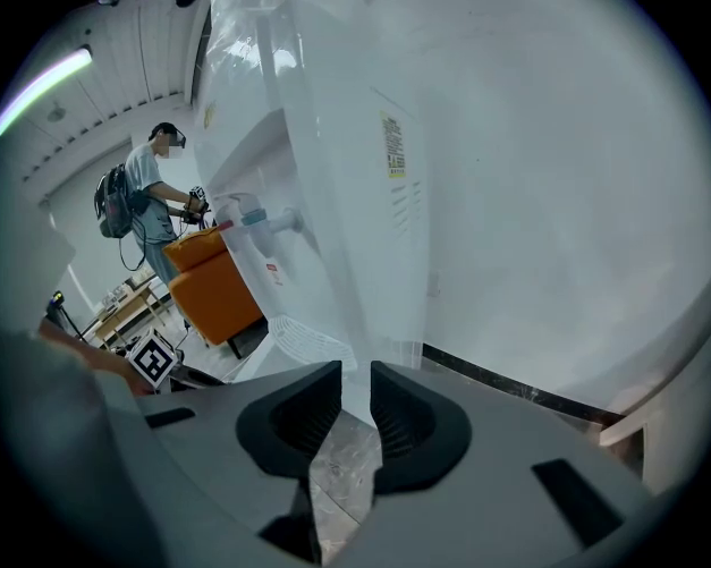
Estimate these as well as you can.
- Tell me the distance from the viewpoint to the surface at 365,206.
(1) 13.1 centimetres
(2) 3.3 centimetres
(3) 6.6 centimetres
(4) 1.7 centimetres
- (1) 13.1 centimetres
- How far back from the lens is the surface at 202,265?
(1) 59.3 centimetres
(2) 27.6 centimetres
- (1) 59.3 centimetres
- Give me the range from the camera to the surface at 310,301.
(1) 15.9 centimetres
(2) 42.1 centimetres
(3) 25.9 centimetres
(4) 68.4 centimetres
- (3) 25.9 centimetres
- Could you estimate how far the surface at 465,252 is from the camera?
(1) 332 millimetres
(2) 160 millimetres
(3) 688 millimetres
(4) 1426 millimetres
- (1) 332 millimetres
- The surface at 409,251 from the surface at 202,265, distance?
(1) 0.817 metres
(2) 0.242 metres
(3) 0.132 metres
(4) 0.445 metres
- (1) 0.817 metres
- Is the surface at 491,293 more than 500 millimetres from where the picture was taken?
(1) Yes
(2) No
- (2) No
